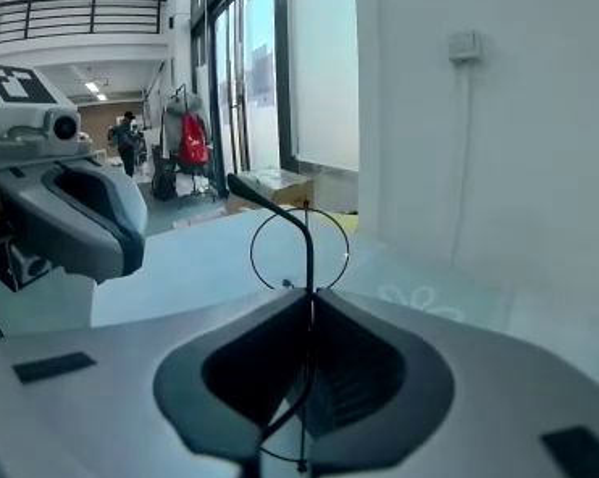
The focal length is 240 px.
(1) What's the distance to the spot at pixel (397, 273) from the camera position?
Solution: 0.45 m.
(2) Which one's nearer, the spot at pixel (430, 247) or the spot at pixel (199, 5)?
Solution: The spot at pixel (430, 247).
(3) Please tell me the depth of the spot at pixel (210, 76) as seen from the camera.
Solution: 2.31 m.
